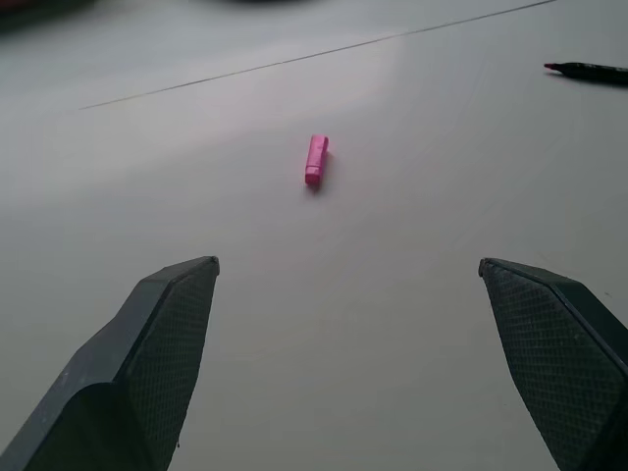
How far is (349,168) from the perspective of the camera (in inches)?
9.01

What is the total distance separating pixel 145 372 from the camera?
6.2 centimetres

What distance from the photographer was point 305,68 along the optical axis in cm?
29.4

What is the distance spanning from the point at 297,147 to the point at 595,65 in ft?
0.79

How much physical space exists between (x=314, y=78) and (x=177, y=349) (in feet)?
0.84

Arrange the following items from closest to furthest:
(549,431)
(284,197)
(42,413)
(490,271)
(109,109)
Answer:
1. (42,413)
2. (549,431)
3. (490,271)
4. (284,197)
5. (109,109)

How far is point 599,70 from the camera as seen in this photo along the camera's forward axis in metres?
0.29

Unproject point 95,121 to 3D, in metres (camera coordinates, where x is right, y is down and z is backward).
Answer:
(-0.146, -0.078, -0.256)

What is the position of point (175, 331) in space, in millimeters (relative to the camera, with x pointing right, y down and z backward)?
(-26, 18, -73)

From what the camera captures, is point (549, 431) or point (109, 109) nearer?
point (549, 431)

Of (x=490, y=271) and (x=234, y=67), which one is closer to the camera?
(x=490, y=271)

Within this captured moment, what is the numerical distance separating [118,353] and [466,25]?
389mm

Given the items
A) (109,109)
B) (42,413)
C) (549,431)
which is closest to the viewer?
(42,413)

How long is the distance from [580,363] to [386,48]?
30.5 cm

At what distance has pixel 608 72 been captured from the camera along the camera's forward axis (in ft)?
0.94

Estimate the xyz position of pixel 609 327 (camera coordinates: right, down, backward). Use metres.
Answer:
(0.049, 0.015, -0.064)

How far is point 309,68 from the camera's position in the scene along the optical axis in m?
0.29

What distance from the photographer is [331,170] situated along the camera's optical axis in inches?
8.96

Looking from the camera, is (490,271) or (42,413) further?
(490,271)

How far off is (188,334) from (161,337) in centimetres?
1.4

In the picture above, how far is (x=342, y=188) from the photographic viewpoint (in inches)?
8.64

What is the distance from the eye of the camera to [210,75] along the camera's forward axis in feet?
0.94
